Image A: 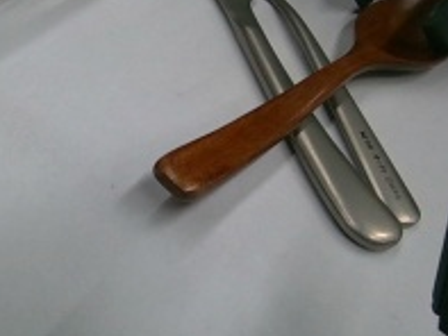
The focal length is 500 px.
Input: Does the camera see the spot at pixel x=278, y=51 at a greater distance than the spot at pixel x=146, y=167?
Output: yes
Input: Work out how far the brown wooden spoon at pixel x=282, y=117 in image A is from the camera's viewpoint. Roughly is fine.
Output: about 17 centimeters
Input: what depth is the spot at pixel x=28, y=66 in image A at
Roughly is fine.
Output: about 18 centimeters
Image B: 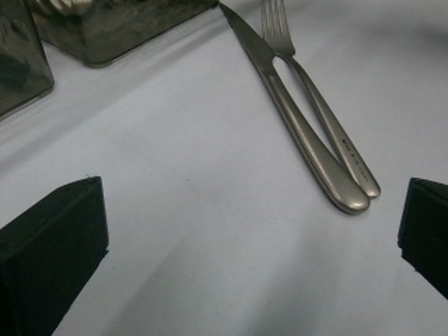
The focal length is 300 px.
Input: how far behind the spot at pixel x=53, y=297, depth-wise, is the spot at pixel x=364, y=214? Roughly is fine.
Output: about 8 centimeters
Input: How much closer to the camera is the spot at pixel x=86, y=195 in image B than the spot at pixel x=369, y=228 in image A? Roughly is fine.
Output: 8 centimeters
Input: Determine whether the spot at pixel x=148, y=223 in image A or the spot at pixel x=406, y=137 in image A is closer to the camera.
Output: the spot at pixel x=148, y=223 in image A
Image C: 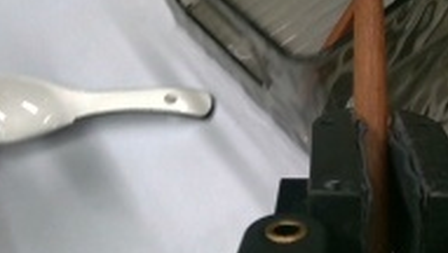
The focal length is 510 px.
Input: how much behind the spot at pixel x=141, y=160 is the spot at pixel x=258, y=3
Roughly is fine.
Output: about 4 centimeters
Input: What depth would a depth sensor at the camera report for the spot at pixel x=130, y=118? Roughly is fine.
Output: about 28 centimeters
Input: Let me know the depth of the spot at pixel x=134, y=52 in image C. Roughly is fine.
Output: about 31 centimeters
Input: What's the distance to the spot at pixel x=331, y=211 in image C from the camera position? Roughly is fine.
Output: about 7 centimeters
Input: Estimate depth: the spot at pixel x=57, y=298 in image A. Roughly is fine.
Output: about 12 centimeters
